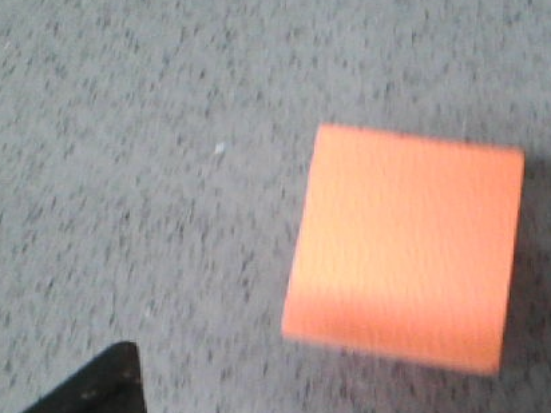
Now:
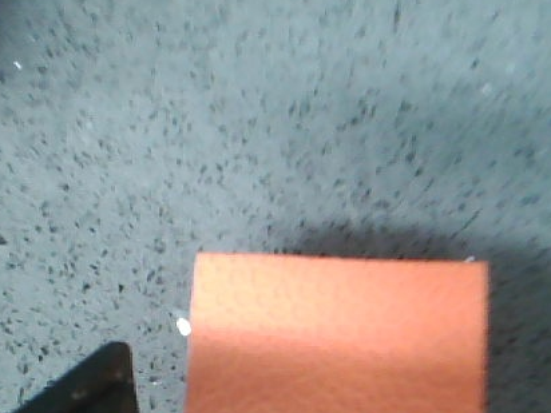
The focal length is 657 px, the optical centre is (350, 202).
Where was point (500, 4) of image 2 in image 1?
out of view
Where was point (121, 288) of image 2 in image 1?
out of view
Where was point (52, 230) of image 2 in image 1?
out of view
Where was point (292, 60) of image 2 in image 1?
out of view
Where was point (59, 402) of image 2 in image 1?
on the gripper
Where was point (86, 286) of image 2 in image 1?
out of view
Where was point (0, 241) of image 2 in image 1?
out of view
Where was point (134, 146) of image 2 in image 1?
out of view
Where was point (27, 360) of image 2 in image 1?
out of view
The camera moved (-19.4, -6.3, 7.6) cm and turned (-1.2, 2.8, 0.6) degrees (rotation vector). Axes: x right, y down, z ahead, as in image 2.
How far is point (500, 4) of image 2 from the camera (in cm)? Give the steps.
Match in image 1: out of view, so can't triangulate
Depth by eye ≈ 21.0 cm
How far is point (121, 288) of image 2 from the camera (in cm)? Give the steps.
Match in image 1: out of view, so can't triangulate
Depth by eye ≈ 19.6 cm
